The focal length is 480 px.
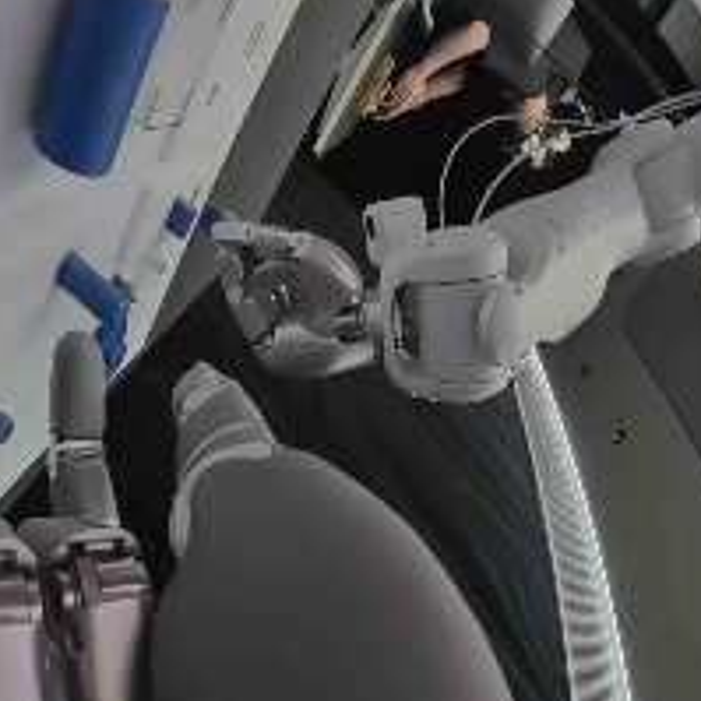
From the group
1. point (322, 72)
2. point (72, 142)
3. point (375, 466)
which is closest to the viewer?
point (72, 142)

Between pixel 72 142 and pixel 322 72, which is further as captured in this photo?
pixel 322 72

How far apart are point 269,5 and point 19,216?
0.753 ft

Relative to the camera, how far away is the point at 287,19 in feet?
1.22

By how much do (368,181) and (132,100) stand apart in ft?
9.41

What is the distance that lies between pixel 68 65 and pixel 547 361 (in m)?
3.55

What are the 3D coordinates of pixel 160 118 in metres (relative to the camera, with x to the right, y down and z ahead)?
(-0.084, -0.093, 0.211)

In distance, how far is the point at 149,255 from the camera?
353mm

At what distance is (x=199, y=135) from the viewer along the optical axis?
319 mm

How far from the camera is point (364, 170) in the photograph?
2.91 m

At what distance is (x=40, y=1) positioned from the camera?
11.9 cm

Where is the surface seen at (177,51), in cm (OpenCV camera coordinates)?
(-6.9, -11.2, 19.5)

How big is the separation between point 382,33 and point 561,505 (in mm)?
2073

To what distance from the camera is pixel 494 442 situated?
249.0 cm

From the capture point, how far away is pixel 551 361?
3.32 meters

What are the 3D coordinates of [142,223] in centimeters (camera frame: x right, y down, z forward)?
(-13.7, -7.4, 30.3)

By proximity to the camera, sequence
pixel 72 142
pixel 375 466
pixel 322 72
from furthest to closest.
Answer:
pixel 375 466, pixel 322 72, pixel 72 142

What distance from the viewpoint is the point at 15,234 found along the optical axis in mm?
152

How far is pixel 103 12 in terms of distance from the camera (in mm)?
128

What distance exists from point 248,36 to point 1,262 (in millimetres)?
223

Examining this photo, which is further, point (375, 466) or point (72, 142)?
point (375, 466)

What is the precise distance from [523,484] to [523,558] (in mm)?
482
